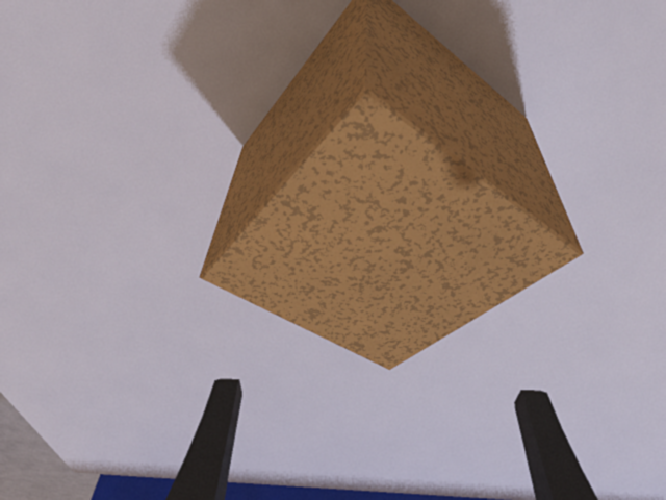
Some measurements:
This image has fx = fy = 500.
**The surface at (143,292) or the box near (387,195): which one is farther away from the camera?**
The surface at (143,292).

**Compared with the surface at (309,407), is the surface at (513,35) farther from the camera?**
No.

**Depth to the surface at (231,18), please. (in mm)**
188 millimetres.

